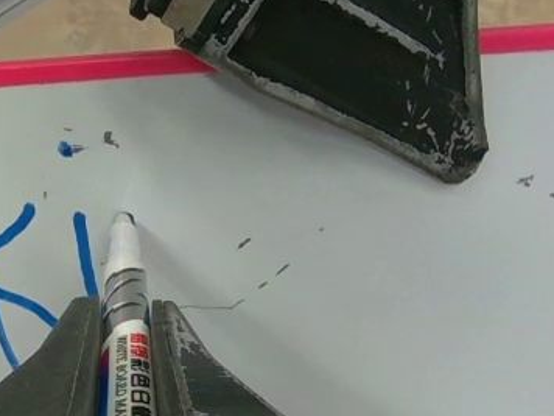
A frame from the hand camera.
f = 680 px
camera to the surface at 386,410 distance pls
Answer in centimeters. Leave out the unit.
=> 21.0
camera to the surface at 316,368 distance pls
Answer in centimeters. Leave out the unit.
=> 20.2
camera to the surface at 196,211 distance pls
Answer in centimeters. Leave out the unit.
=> 18.1
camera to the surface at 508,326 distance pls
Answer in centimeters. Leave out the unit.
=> 20.5
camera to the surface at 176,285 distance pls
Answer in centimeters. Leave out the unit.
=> 18.8
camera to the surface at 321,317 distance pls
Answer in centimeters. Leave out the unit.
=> 19.7
